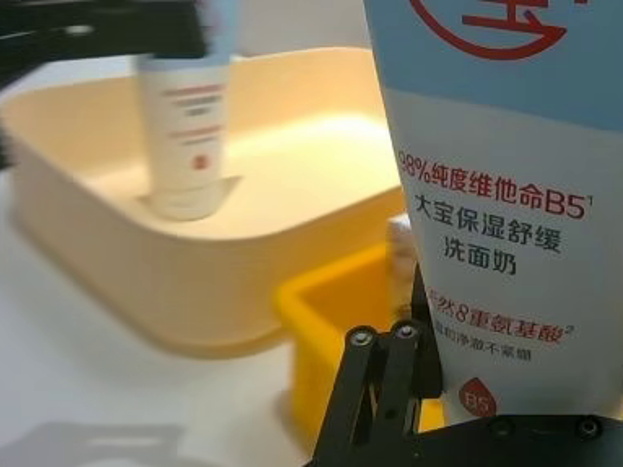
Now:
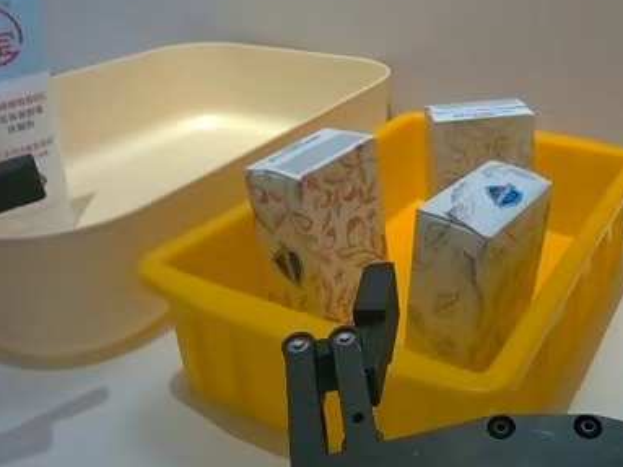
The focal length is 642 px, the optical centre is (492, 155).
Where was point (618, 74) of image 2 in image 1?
out of view
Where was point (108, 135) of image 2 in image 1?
[266, 120]
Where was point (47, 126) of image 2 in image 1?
[220, 113]
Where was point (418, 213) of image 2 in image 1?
hidden
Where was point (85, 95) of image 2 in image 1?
[255, 80]
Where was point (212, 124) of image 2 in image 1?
[358, 127]
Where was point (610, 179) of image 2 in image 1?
out of view
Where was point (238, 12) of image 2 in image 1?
hidden
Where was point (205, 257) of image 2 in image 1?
[334, 294]
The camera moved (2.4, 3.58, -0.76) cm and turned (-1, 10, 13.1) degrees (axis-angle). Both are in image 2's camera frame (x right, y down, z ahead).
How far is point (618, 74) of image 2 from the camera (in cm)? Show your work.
Match in image 1: out of view, so can't triangulate
Estimated depth ~ 48.7 cm
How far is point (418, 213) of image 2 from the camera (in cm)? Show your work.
Match in image 1: hidden, so can't triangulate
Estimated depth ~ 26.2 cm
